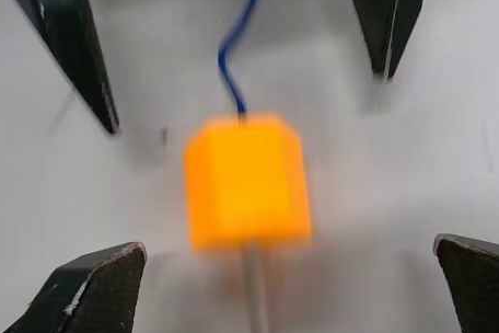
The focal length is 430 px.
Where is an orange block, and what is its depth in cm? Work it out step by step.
Position in the image: (244, 164)
Endpoints: (240, 119), (252, 242)
Size in pixels = sqrt((252 - 240)**2 + (242 - 119)**2) = 124 px
Physical size ~ 3.0 cm
Depth = focal length * physical size / size in pixels = 430 * 3.0 / 124 = 10.4 cm
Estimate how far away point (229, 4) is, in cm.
13.9
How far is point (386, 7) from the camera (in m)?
0.109
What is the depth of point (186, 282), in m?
0.119
